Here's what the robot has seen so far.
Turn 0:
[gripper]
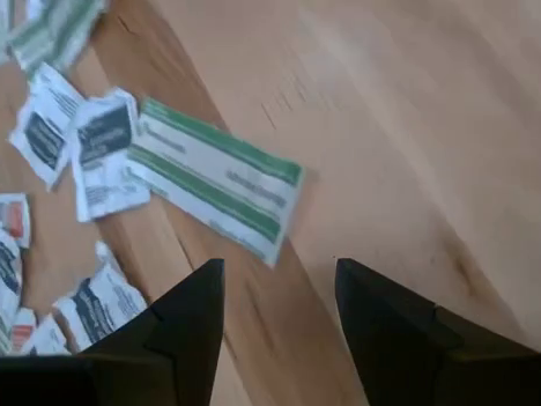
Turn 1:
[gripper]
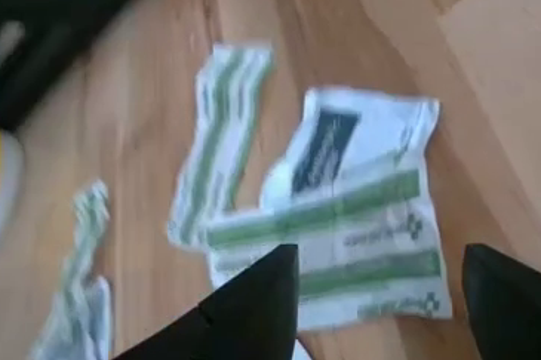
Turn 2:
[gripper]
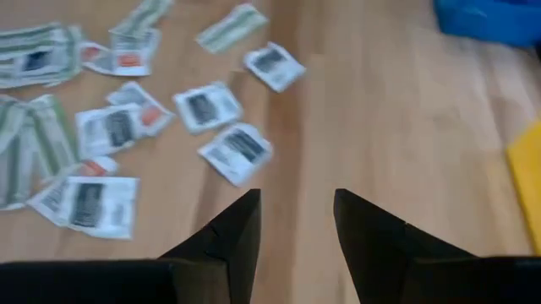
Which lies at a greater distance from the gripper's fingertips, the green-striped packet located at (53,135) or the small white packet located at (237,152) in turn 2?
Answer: the green-striped packet
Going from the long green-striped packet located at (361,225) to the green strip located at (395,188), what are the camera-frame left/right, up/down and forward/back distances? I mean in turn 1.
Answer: right 0.009 m, up 0.010 m and back 0.003 m
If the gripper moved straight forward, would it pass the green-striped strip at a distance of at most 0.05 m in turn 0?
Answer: yes
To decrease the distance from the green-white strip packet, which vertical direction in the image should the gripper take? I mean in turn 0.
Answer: up
